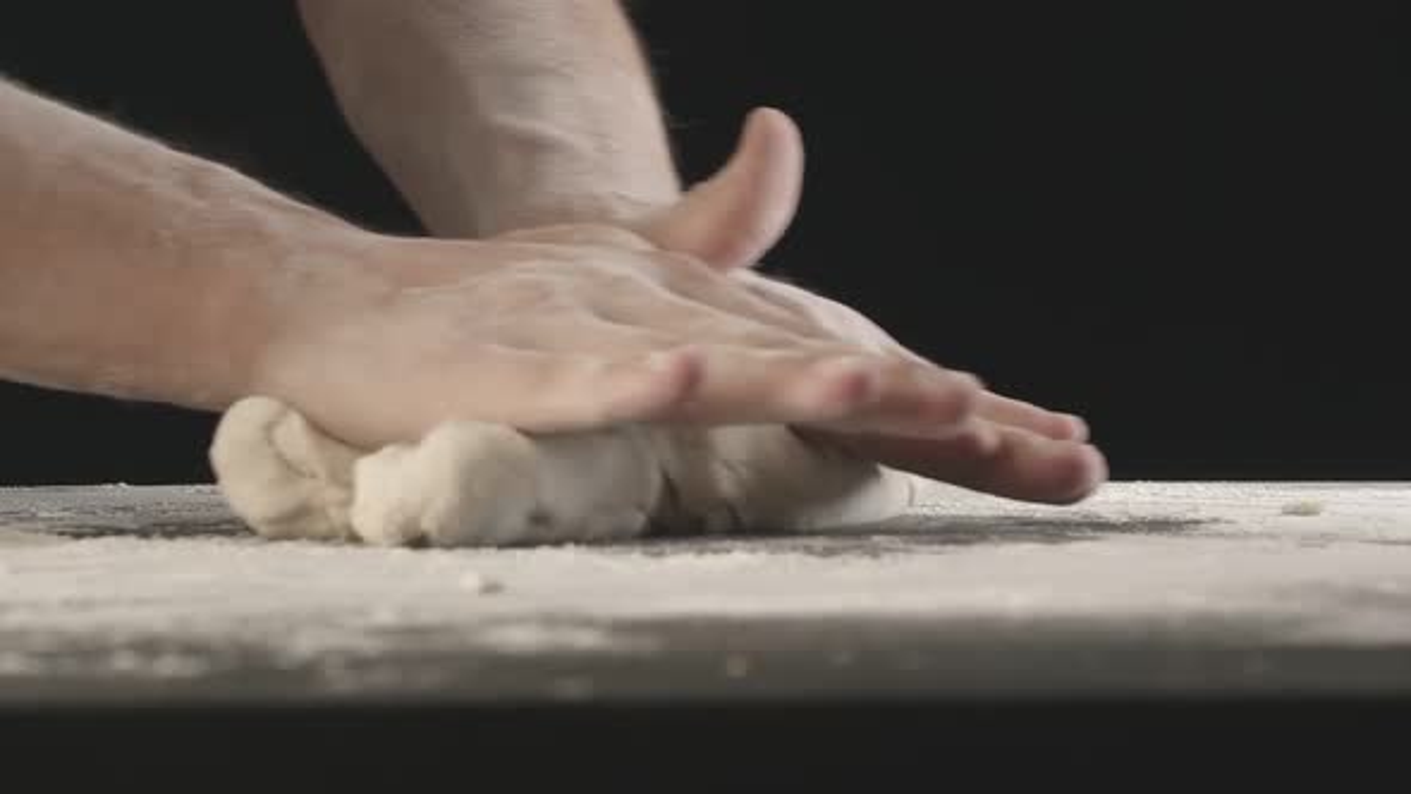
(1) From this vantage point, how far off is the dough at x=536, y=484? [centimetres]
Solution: about 74.6 cm
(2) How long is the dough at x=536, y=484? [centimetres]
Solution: about 17.5 cm
